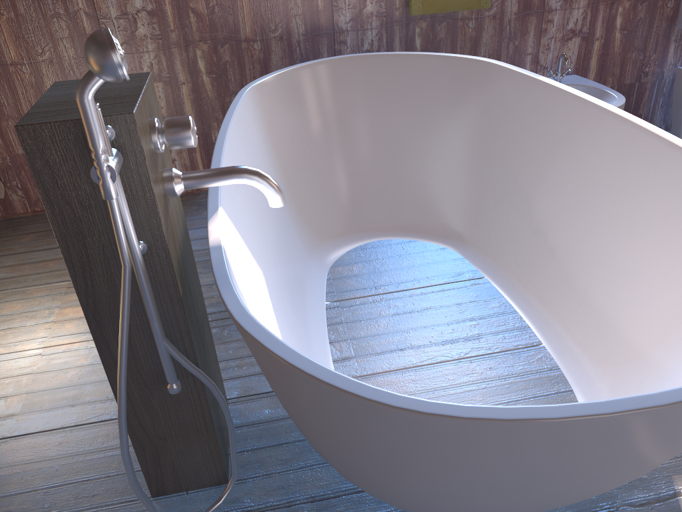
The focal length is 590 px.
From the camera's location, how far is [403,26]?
2.71 meters

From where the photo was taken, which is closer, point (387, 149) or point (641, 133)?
point (641, 133)

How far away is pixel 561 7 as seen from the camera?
278 cm

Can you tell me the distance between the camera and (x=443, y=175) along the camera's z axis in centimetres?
241

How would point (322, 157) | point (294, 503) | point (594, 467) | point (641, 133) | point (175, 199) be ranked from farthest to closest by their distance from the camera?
point (322, 157), point (641, 133), point (294, 503), point (175, 199), point (594, 467)

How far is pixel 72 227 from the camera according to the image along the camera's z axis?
1.06 m

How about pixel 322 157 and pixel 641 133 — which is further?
pixel 322 157

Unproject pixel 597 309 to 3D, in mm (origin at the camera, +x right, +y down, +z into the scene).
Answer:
(745, 155, 1713)

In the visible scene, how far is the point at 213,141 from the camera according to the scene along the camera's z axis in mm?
2848

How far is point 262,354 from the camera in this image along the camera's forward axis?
37.7 inches

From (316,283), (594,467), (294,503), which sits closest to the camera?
(594,467)

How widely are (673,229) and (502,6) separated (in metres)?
1.68

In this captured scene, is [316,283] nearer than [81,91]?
No

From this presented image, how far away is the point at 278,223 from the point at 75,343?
795mm

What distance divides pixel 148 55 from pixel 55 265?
991 millimetres

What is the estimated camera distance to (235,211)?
4.94 feet

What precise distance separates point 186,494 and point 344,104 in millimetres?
1608

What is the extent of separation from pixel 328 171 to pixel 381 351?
2.89 feet

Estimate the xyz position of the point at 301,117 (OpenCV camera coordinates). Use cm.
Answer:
(-16, -55, 234)

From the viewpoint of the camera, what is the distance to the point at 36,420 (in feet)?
5.58

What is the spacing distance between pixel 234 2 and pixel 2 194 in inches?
54.9

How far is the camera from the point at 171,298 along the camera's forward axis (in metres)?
1.17

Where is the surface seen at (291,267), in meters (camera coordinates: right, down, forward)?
(-0.17, 0.04, 2.05)
